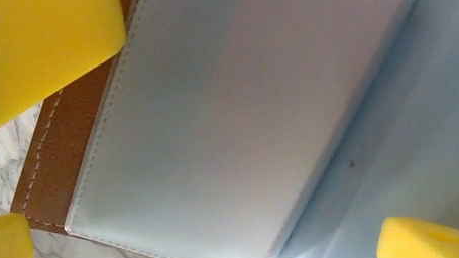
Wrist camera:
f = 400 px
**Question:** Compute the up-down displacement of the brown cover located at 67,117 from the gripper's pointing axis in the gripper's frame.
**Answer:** 2.5 cm up.

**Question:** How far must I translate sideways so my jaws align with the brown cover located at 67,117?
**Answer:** 3.3 cm left.

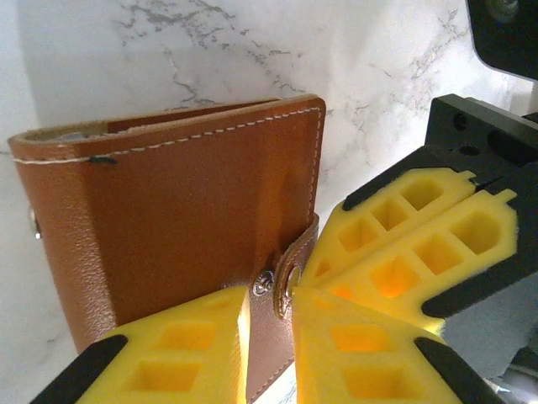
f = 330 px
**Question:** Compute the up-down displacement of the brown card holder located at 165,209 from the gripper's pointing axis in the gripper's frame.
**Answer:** 3.8 cm up.

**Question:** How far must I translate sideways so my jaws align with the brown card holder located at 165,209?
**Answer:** 2.2 cm left.

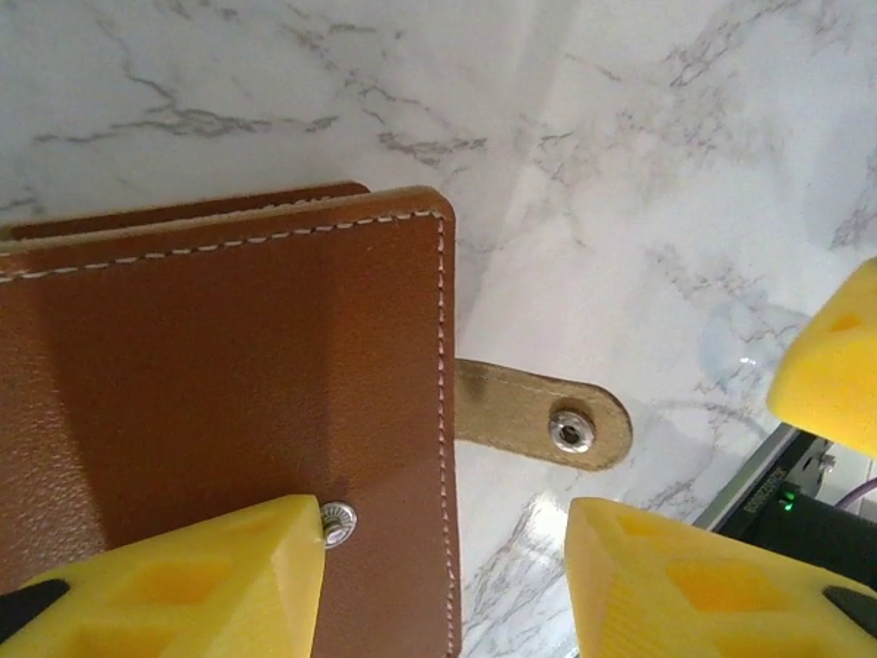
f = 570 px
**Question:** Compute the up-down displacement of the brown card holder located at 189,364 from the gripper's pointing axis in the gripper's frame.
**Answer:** 3.4 cm up.

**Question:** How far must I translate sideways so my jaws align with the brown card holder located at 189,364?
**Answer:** 3.4 cm left.

